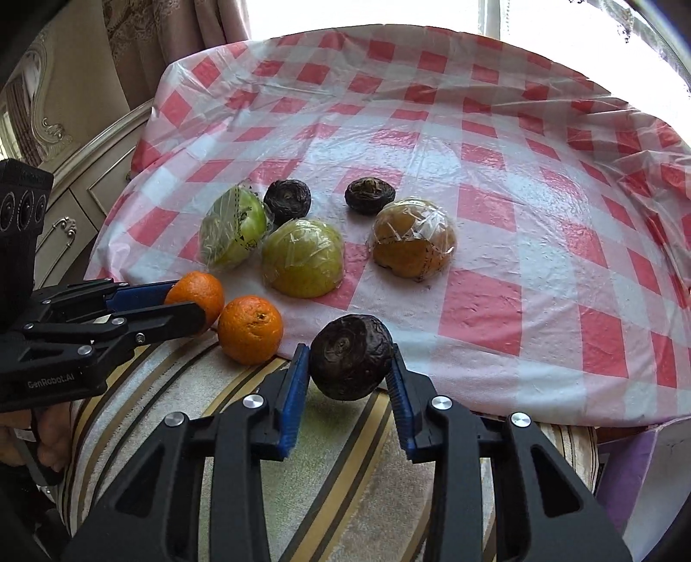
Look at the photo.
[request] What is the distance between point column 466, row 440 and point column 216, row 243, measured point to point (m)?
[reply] 0.180
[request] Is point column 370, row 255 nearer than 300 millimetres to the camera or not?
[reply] yep
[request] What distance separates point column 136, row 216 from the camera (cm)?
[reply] 24.3
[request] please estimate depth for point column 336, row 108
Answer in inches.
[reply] 15.3
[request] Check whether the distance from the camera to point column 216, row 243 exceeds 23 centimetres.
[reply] nope
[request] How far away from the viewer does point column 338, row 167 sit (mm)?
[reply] 262
